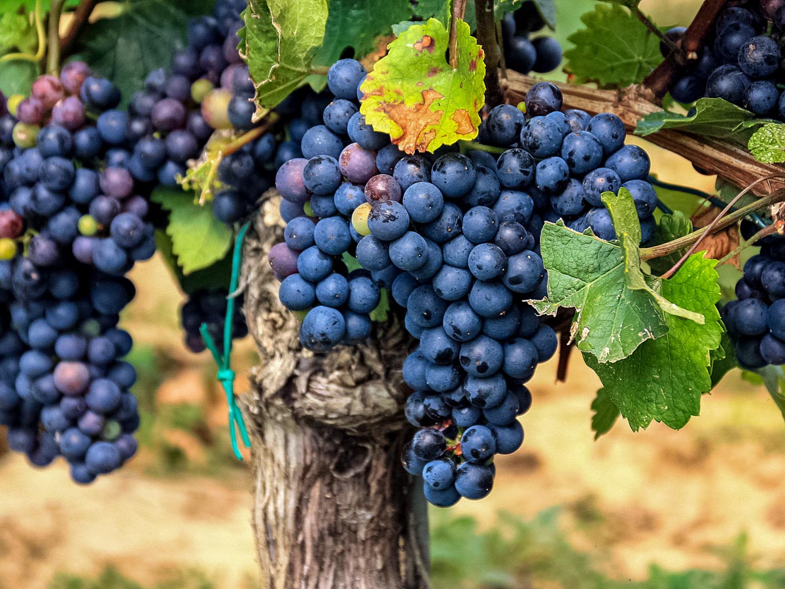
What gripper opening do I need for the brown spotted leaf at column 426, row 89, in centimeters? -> 4.5 centimeters.
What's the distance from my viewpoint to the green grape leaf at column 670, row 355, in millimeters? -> 367 millimeters.
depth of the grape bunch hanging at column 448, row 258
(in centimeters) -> 37.3 centimeters.
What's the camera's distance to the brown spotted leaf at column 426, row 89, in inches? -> 14.6 inches.
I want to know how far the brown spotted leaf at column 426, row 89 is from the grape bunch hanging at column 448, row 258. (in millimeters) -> 56 millimeters.
